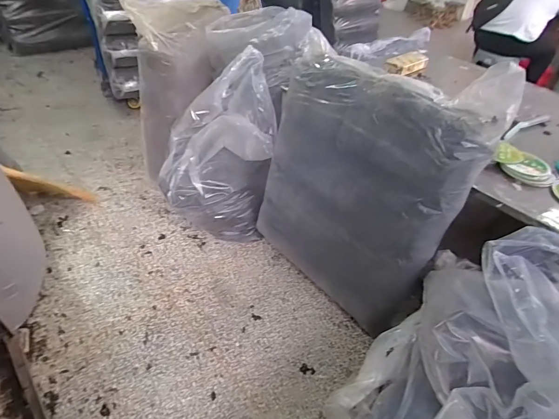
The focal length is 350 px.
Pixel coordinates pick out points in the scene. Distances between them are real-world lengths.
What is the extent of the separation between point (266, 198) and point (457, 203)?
2.692 feet

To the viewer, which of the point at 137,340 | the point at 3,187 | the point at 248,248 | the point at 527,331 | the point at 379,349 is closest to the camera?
the point at 527,331

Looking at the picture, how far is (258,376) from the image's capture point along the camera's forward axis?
1.268m

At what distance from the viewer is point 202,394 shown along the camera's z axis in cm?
121.2

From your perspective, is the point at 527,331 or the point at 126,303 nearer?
the point at 527,331

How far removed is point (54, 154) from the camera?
224.9cm

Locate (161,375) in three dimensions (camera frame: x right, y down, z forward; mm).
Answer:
(-425, 597, 1254)

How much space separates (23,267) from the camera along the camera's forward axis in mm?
1273

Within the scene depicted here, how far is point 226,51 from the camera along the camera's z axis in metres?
1.702

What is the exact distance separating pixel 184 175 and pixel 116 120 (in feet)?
4.287

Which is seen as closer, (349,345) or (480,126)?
(480,126)

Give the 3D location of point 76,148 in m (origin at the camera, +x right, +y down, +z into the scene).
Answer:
(-1.308, -0.395, 2.254)

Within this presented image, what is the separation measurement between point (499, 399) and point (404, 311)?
1.864ft

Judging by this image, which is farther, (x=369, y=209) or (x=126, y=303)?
(x=126, y=303)

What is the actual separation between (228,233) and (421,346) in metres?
1.024

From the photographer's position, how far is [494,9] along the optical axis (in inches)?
84.66

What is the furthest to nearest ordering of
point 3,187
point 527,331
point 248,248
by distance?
point 248,248
point 3,187
point 527,331

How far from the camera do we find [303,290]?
155.6 centimetres

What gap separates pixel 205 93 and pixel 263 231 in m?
0.692

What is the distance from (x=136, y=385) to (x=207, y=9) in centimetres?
175.7

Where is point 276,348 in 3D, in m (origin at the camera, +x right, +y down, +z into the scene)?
(-0.013, 0.537, 1.350)

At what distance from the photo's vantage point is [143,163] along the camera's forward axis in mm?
2163

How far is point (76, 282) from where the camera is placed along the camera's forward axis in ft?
5.024
